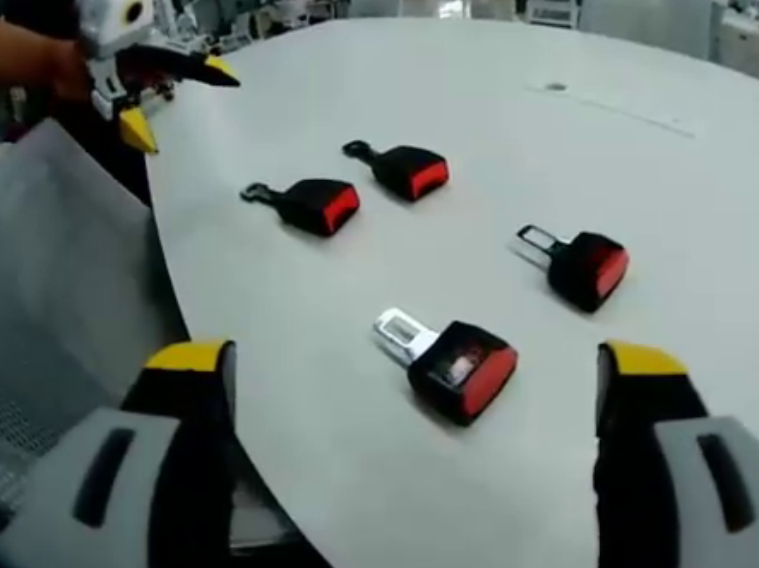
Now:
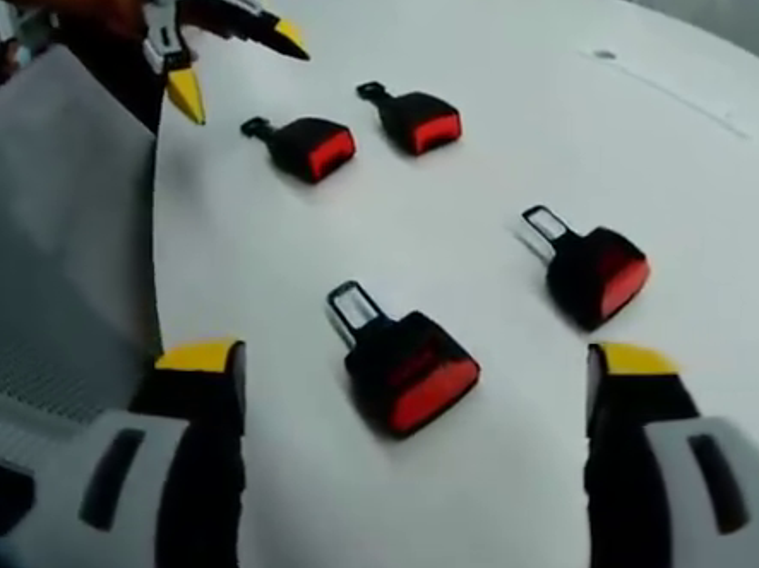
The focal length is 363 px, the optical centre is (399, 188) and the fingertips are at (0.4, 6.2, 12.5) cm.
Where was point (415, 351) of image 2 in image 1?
[467, 350]
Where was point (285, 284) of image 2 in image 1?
[328, 323]
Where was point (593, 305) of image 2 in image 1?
[590, 290]
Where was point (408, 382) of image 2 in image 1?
[467, 373]
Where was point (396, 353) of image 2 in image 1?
[451, 356]
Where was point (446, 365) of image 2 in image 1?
[494, 354]
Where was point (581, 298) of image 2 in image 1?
[579, 288]
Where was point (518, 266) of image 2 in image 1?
[521, 274]
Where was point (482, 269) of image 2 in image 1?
[493, 282]
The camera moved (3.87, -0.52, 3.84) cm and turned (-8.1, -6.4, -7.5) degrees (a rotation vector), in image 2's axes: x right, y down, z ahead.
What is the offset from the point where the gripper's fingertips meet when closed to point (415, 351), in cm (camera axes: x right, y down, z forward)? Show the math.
Same point in image 1: (467, 350)
Lens distortion: small
With the camera's turn undone = (467, 350) rotated by (8.1, 6.4, 7.5) degrees = (487, 305)
Parallax in x = 487 - 415 = 72 px
Pixels from centre = 487 - 399 = 88 px
Depth = (focal length * move right - pixels from centre * move ahead) / parallax = (363 * 3.87 - 88 * 3.84) / 72 = (1404.81 - 337.92) / 72 = 1066.89 / 72 = 14.8 cm
Right of the camera ≈ 0.7 cm
Down from the camera ≈ 7.1 cm
From the fingertips = (right, down, depth) - fingertips = (0.7, 7.1, 14.8) - (0.4, 6.2, 12.5) = (0.3, 0.9, 2.3) cm
Between the fingers? no
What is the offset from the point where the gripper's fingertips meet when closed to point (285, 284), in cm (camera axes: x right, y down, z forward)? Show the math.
Same point in image 1: (328, 323)
Lens distortion: small
With the camera's turn undone = (328, 323) rotated by (8.1, 6.4, 7.5) degrees = (359, 258)
Parallax in x = 359 - 285 = 74 px
Pixels from centre = 359 - 399 = -40 px
Depth = (focal length * move right - pixels from centre * move ahead) / parallax = (363 * 3.87 - (-40) * 3.84) / 74 = (1404.81 - (-153.6)) / 74 = 1558.41 / 74 = 21.1 cm
Right of the camera ≈ -7.1 cm
Down from the camera ≈ 6.0 cm
From the fingertips = (right, down, depth) - fingertips = (-7.1, 6.0, 21.1) - (0.4, 6.2, 12.5) = (-7.5, -0.2, 8.6) cm
Between the fingers? no
